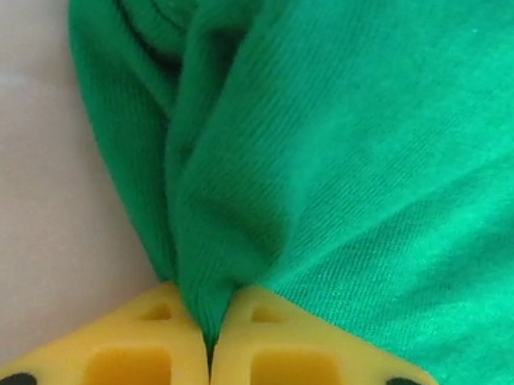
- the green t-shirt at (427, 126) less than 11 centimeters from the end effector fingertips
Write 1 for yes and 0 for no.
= 1
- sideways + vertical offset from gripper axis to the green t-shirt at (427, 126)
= right: 4.0 centimeters, up: 2.4 centimeters
